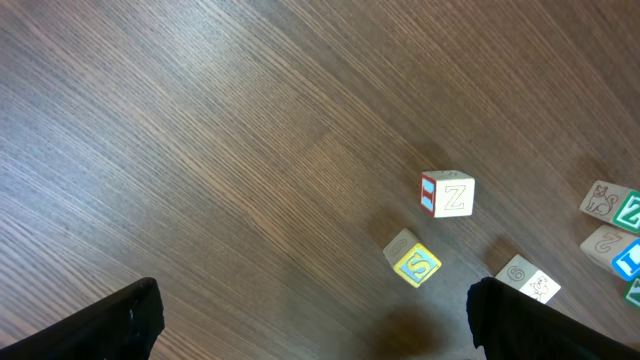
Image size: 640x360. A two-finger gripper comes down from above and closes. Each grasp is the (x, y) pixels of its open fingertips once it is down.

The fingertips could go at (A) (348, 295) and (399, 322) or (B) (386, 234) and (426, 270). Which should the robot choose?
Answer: B

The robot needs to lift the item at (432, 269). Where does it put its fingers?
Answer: [[378, 222], [445, 268]]

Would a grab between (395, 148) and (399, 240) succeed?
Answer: No

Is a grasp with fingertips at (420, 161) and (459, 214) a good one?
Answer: Yes

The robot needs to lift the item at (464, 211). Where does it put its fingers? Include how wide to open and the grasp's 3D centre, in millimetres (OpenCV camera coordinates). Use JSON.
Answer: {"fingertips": [[407, 208], [476, 180]], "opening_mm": 62, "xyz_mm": [99, 11, 268]}

